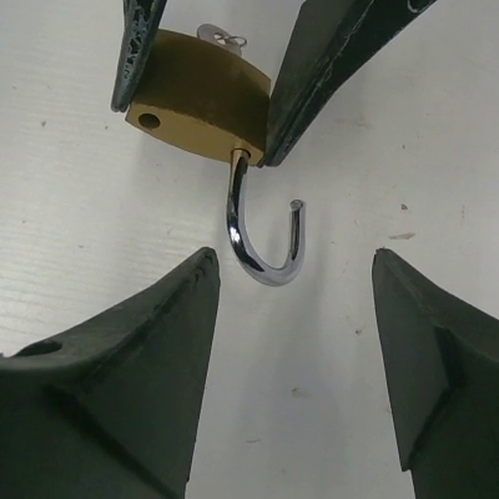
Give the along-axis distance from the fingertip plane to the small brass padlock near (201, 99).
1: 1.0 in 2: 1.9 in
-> 2
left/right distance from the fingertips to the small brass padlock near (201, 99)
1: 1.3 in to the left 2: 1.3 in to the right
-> 1
